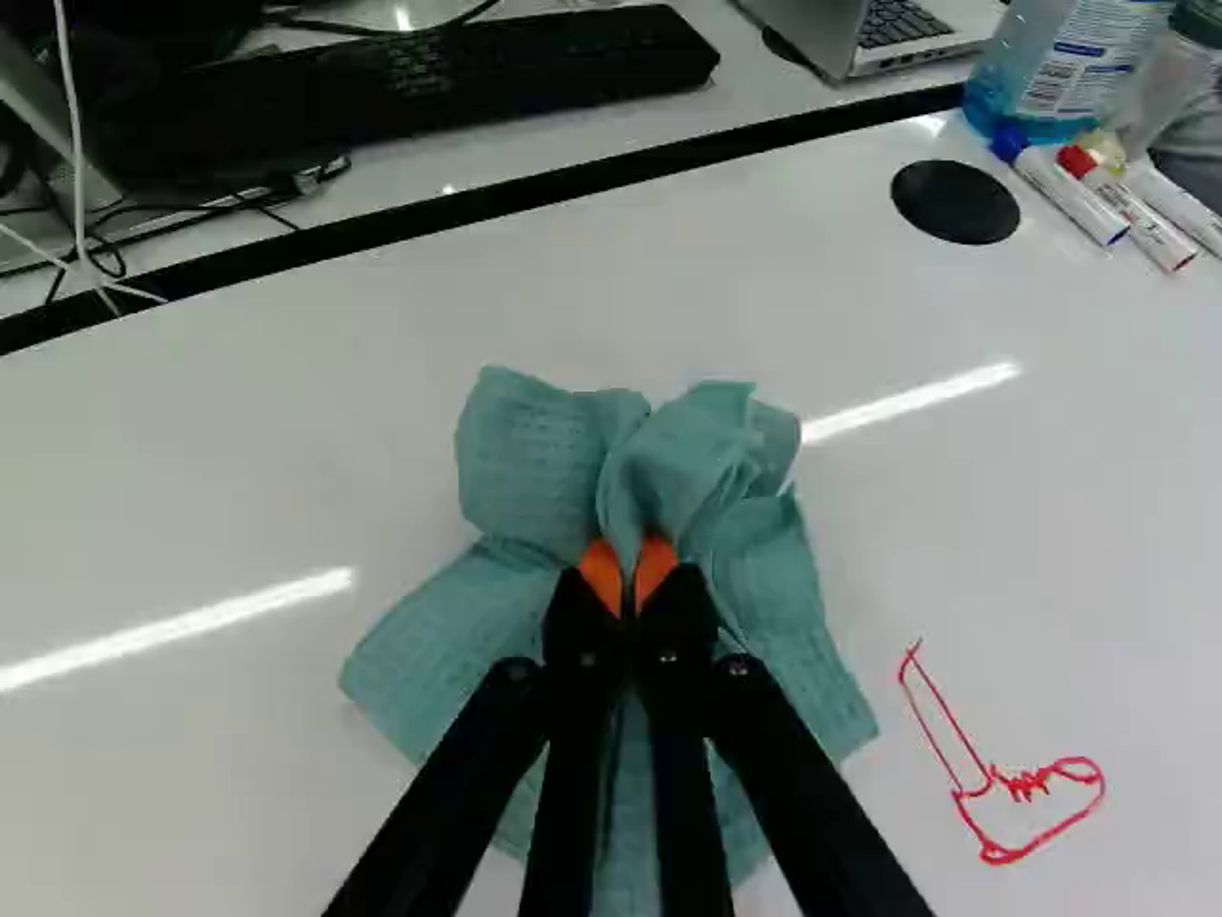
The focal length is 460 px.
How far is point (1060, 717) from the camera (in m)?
0.190
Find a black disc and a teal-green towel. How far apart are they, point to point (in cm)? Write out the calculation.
Black disc: pixel (955, 201), depth: about 32.0 cm
Teal-green towel: pixel (527, 459), depth: about 17.0 cm
Offset across the image: about 33.0 cm
Depth offset = 32.0 - 17.0 = 15.0 cm
Straight-line distance = sqrt(offset across the image^2 + depth offset^2) = sqrt(33.0^2 + 15.0^2) = 36.2 cm
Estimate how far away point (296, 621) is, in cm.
20.3
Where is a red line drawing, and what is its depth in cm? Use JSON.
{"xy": [990, 774], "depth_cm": 18.2}
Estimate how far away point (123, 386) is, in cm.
25.3
